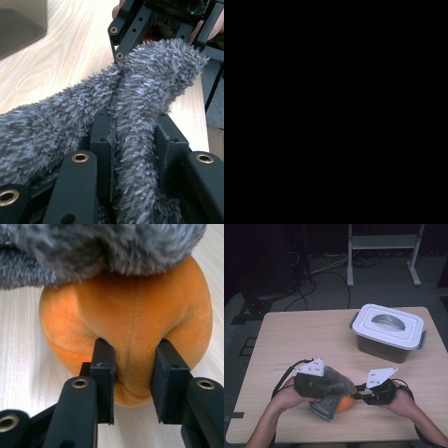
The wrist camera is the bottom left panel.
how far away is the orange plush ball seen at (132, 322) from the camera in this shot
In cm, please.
8.2 centimeters
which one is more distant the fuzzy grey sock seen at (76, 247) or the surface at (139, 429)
The surface at (139, 429)
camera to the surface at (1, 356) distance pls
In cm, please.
19.3 centimeters
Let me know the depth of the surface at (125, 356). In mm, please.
87 millimeters
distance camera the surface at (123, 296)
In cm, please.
8.0 centimeters
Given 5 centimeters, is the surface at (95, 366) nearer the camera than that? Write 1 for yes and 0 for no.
0
